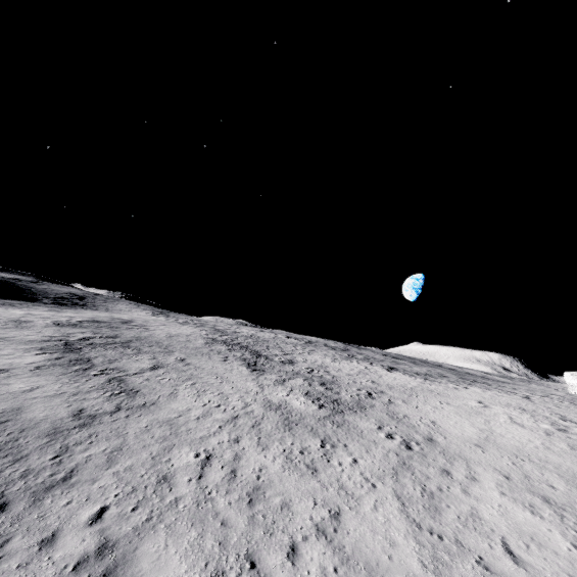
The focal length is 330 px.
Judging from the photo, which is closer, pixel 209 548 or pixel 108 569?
pixel 108 569

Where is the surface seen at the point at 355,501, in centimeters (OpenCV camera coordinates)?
(214, 683, 1048)

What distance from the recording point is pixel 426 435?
53.9 feet

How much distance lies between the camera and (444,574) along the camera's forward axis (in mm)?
7969

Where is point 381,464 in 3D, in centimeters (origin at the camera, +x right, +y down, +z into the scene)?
(367, 700, 1303)

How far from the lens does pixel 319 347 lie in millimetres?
58646

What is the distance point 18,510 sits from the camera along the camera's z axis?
8501 mm

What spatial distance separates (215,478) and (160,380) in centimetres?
1117

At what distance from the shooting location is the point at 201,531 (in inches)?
337

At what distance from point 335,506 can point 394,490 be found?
8.05 ft

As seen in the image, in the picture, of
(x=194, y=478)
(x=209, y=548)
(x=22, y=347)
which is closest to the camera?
(x=209, y=548)

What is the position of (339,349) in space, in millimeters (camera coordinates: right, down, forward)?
(9808, 12045, 63206)

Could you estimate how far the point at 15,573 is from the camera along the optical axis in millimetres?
6838

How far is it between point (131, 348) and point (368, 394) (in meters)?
19.9

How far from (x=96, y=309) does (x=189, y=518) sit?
67.8 metres

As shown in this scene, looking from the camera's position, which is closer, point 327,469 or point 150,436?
point 327,469

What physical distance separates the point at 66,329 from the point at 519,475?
3599 centimetres

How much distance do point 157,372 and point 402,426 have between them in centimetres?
1580

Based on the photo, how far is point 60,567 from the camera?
23.3 ft

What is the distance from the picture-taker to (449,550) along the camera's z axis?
8733 mm

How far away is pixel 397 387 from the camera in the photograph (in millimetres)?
27480

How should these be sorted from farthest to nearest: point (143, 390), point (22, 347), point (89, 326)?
point (89, 326) → point (22, 347) → point (143, 390)

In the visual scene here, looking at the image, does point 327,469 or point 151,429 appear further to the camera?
point 151,429
